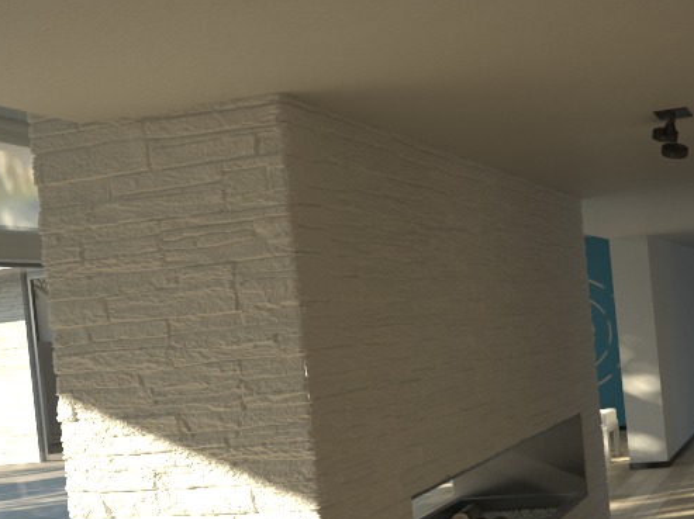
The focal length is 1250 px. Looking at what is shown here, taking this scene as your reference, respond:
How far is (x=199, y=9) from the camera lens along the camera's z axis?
224 cm

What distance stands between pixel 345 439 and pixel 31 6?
1.43m

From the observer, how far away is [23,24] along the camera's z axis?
225cm

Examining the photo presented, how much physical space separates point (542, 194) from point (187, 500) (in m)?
2.96

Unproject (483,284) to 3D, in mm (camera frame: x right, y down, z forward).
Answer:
(496, 92, 4523)

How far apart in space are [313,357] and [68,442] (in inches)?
27.3

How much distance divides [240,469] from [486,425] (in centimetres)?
151

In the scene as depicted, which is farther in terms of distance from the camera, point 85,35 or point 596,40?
point 596,40

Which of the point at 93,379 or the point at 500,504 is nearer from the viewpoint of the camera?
the point at 93,379

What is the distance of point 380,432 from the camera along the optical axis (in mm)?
3396

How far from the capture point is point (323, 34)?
2.49m

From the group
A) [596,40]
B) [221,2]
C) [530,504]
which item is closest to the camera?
[221,2]

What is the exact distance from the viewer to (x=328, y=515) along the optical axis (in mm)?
2992

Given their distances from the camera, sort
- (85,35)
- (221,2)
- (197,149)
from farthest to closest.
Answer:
(197,149) > (85,35) > (221,2)

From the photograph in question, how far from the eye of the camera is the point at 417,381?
3708mm

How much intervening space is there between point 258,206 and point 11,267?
6223mm

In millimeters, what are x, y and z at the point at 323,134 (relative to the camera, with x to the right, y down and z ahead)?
(-59, -321, 3267)

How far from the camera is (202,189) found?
3093mm

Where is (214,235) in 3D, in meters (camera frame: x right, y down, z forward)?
(-0.32, -0.06, 3.08)

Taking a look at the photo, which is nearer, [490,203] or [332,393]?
[332,393]

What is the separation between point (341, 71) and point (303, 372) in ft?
2.33

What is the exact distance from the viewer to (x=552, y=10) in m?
2.44

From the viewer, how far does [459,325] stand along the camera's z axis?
4188 millimetres
